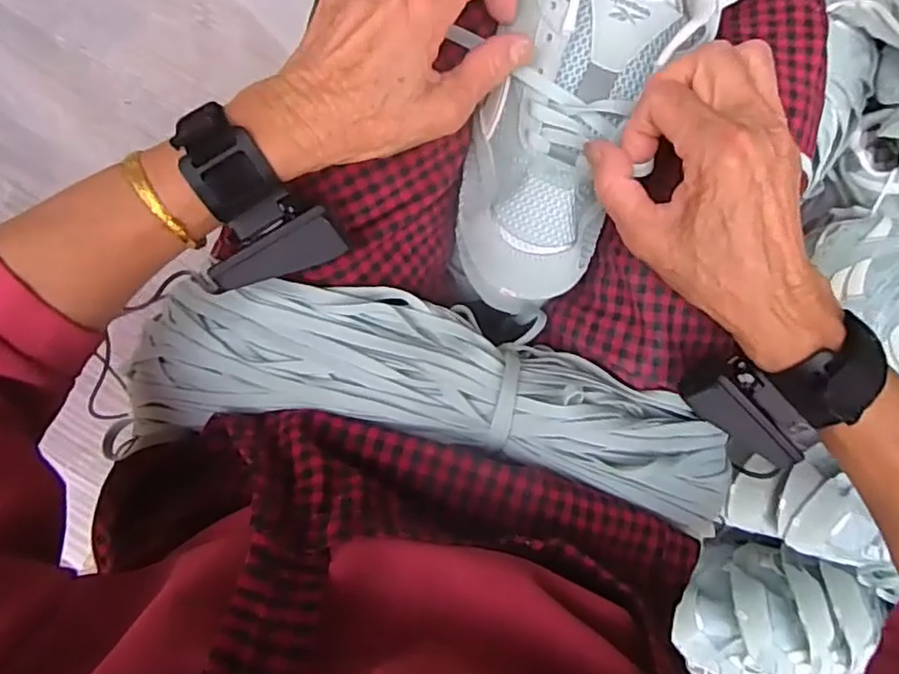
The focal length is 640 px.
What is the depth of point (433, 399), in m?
0.339
